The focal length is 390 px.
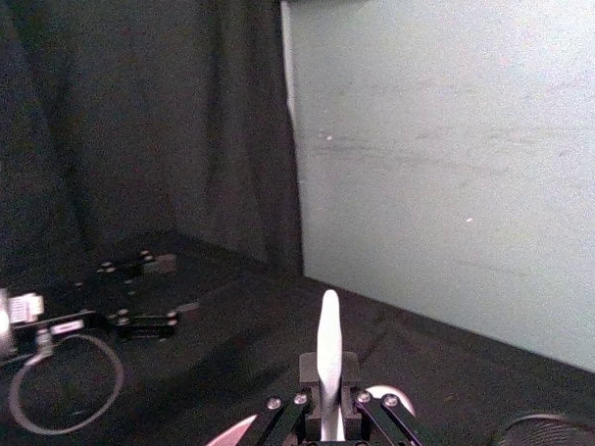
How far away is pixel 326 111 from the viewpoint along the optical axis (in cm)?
87.0

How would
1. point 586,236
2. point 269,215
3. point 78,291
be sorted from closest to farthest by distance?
point 78,291 < point 586,236 < point 269,215

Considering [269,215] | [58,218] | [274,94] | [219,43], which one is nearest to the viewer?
[58,218]

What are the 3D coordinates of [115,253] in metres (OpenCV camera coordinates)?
(-0.367, 0.061, 0.777)

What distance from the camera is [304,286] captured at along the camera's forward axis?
602mm

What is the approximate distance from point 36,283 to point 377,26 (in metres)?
0.78

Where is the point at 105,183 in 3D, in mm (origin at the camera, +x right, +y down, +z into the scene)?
(-392, -80, 787)

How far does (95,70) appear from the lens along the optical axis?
71.1 centimetres

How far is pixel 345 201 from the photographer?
909mm

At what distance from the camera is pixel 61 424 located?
1.250ft

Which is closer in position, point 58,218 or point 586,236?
point 586,236

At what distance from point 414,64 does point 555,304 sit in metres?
0.51

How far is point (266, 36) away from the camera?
838 mm

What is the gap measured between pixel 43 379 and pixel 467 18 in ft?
2.64

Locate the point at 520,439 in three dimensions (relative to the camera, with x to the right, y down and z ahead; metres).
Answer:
(0.136, 0.132, 0.232)

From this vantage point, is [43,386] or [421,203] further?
[421,203]

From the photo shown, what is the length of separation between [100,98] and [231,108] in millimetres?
267

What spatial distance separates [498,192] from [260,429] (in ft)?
2.28

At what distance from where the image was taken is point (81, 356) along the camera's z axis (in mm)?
477

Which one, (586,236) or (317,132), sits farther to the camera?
(317,132)

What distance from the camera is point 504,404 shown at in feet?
1.21

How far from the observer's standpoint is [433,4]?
0.67 meters

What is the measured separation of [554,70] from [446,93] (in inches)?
6.58
